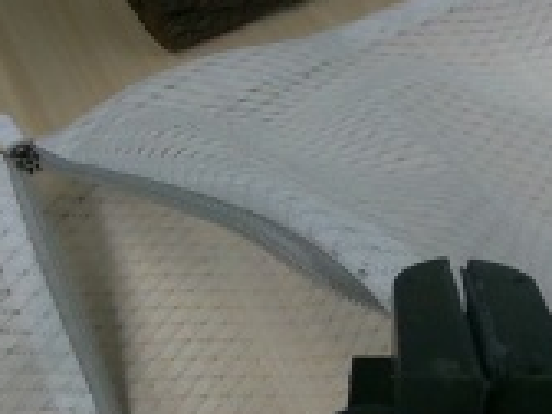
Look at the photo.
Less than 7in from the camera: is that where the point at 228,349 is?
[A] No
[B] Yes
A

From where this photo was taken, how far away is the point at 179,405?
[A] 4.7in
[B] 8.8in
B

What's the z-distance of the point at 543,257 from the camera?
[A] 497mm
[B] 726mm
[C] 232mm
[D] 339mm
C

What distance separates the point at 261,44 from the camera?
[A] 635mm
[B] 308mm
B

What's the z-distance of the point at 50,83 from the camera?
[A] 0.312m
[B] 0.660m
A

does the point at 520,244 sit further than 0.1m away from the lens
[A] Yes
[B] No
A

